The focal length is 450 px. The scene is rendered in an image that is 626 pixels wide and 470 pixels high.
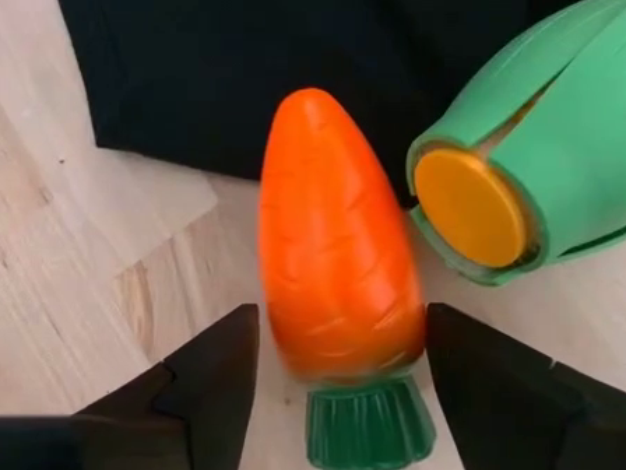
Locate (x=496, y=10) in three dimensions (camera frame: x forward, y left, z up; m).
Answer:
(0.120, -0.048, 0.059)

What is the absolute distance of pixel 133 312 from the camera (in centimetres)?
14.0

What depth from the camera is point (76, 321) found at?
14.2 cm

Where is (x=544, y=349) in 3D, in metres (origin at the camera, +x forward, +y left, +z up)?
(0.123, -0.063, -0.031)

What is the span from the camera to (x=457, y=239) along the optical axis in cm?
9.4

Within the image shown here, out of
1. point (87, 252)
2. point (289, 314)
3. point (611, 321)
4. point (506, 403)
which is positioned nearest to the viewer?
point (506, 403)

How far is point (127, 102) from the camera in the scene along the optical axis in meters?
0.138

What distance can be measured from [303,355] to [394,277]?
26 mm

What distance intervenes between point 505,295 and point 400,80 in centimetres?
6.6

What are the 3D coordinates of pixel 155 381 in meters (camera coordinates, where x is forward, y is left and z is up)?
(0.066, 0.023, -0.022)

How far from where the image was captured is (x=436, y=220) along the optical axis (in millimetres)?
96

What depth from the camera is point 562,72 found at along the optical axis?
80 mm

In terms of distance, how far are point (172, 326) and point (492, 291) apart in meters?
0.095

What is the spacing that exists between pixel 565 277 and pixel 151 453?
11.6 cm

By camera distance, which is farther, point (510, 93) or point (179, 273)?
point (179, 273)

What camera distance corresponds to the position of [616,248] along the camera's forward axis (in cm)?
12.3

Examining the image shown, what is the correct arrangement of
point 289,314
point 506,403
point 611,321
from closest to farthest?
point 506,403 < point 289,314 < point 611,321

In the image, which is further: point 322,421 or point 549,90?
point 322,421

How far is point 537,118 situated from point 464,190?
0.017 m

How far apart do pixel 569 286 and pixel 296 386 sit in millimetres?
81

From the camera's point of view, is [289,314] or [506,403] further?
[289,314]

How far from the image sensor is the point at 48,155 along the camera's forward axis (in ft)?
0.486

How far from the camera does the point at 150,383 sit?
0.213 feet
